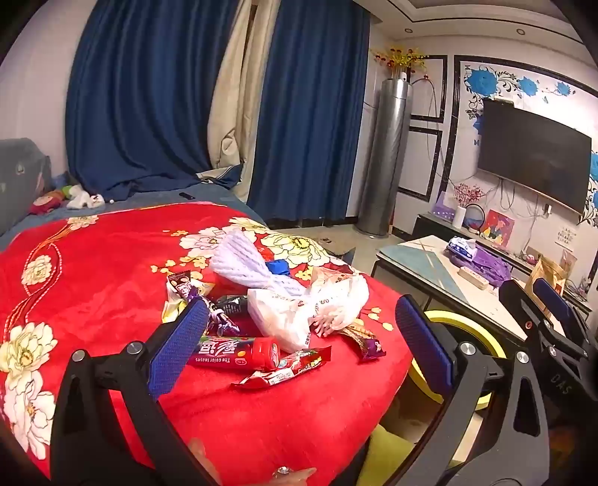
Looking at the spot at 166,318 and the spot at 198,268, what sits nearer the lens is the spot at 166,318.
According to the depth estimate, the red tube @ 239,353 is nineteen centimetres from the camera.
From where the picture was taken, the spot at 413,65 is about one hundred ninety-five centimetres away.
